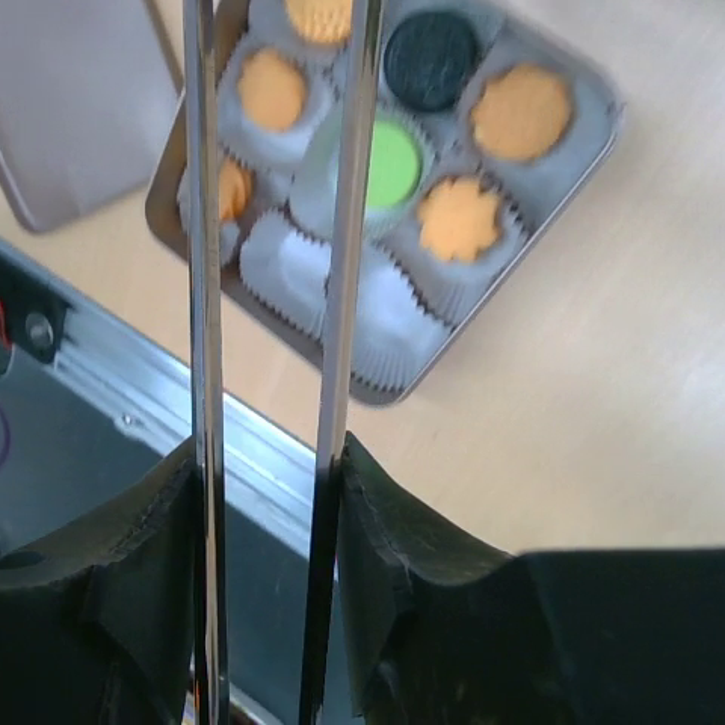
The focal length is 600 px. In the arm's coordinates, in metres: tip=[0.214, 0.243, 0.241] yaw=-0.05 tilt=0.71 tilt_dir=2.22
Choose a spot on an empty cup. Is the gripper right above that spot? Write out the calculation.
Empty cup: pixel (298, 265)
Going straight down, the gripper lands at: (464, 288)
Error right in the image ≈ -0.096 m
Error up in the image ≈ 0.005 m
Image right, in the arm's axes = (cos(yaw), sin(yaw)) = (cos(-0.05), sin(-0.05)) = (0.999, -0.050)
Image up, in the arm's axes = (-sin(yaw), cos(yaw)) = (0.050, 0.999)
Move = error right × image right + error up × image up = -0.096 × (0.999, -0.050) + 0.005 × (0.050, 0.999) = (-0.096, 0.010) m
New position = tip + move = (0.214, 0.243) + (-0.096, 0.010) = (0.118, 0.253) m
Length of the move = √((-0.096)² + 0.010²) = 0.097 m
Lined up (within 0.02 m)? 0.097 ≥ 0.02, so no
